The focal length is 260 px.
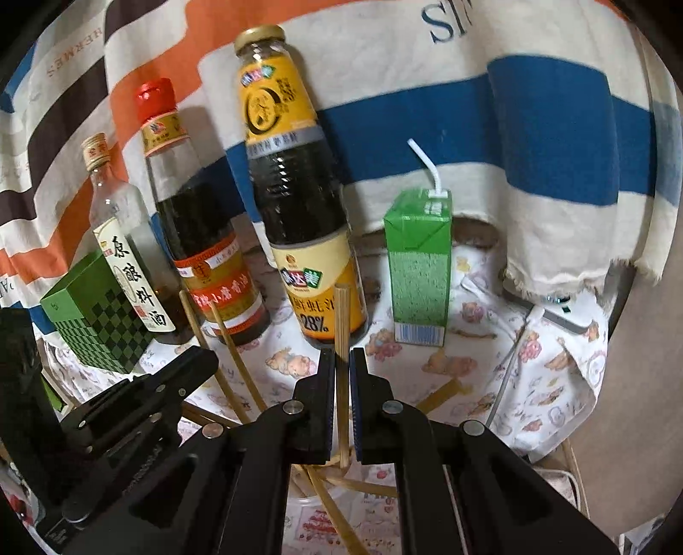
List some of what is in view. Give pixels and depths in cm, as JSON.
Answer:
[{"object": "green juice carton", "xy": [421, 265], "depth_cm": 15.8}, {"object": "striped cloth backdrop", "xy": [534, 120], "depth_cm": 7.0}]

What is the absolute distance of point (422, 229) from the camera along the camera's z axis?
145 millimetres

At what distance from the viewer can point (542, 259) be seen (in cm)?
10.0

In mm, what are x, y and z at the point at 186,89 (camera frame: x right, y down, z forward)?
(-144, -184, 158)

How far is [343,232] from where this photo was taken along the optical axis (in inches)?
6.56

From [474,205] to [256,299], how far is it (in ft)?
0.689

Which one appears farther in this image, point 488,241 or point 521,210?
point 488,241

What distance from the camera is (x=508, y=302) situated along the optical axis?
20.0cm

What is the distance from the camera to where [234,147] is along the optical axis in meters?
0.159

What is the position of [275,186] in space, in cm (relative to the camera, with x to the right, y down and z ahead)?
(-3.9, -5.9, 14.1)

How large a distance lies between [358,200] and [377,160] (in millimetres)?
39

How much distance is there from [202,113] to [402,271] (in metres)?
0.224

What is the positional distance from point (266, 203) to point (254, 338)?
14.4 cm

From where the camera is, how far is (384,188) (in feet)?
0.644

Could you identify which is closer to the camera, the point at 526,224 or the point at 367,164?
the point at 526,224

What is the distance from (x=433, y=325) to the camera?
0.602 ft

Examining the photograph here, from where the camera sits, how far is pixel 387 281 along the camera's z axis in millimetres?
268

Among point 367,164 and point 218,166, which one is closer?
point 367,164
